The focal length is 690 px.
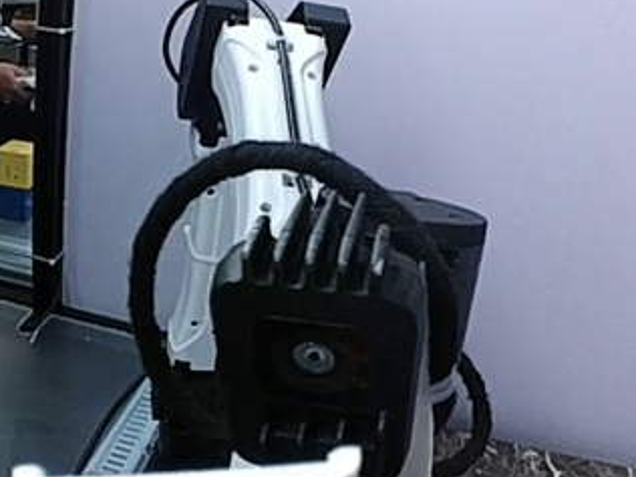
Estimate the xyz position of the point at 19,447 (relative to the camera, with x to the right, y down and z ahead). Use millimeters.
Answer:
(-286, 202, 599)

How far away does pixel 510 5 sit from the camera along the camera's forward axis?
25.48 inches

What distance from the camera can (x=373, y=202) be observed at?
0.13m

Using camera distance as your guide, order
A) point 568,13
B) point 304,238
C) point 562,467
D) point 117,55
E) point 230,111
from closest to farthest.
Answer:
1. point 304,238
2. point 230,111
3. point 568,13
4. point 117,55
5. point 562,467

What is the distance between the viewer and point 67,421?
0.65m

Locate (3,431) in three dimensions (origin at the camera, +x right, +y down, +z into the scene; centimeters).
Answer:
(-31.0, 19.1, 61.4)

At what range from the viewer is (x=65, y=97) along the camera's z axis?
0.72 meters

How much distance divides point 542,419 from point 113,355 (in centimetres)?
53.1

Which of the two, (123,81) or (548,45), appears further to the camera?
(123,81)

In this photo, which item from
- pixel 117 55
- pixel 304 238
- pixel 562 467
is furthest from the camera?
pixel 562 467

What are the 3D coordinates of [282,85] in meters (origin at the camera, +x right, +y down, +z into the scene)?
(-0.018, -0.083, 0.371)

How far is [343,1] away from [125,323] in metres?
0.47

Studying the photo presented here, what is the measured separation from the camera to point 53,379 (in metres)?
0.71

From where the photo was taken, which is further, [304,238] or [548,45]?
[548,45]

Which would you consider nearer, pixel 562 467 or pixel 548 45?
pixel 548 45

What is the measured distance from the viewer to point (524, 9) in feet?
2.12

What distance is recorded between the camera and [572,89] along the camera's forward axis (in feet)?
2.21

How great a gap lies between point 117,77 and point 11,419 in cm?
38.1

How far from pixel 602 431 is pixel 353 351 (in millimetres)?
816

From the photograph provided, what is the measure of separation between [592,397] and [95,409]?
589 mm

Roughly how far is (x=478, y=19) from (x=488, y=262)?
0.26 meters

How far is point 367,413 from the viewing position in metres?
0.13

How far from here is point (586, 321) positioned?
0.76 m
